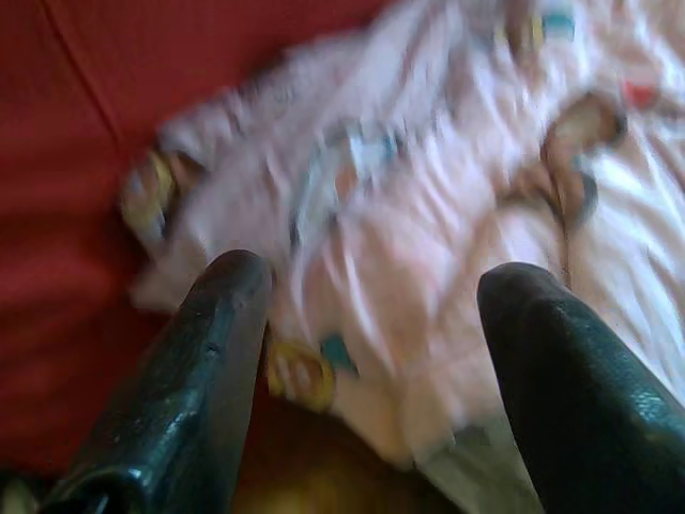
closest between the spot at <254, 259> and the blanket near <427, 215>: the spot at <254, 259>
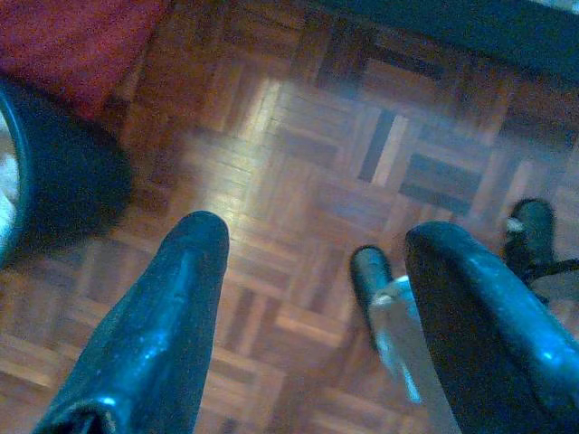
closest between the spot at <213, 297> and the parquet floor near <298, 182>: the spot at <213, 297>
